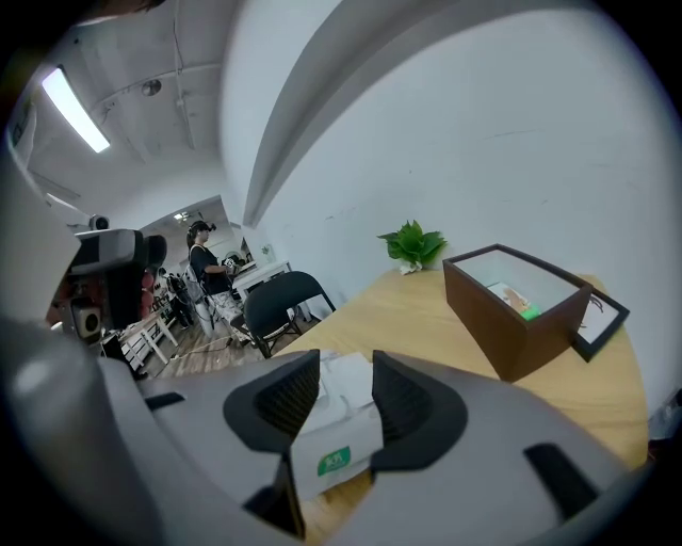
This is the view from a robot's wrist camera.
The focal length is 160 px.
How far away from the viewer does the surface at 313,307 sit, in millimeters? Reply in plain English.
Along the camera's viewing axis, the surface at 313,307 is 1731 mm out.
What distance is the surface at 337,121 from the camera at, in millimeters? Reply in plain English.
In this image, the depth of the surface at 337,121 is roughly 472 mm.
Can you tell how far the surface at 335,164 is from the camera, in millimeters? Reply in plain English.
The surface at 335,164 has a depth from the camera of 591 mm.
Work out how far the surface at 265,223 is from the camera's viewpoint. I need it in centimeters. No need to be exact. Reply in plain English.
The estimated depth of the surface at 265,223 from the camera is 178 cm.
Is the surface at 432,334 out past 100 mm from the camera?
Yes
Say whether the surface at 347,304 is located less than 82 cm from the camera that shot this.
Yes
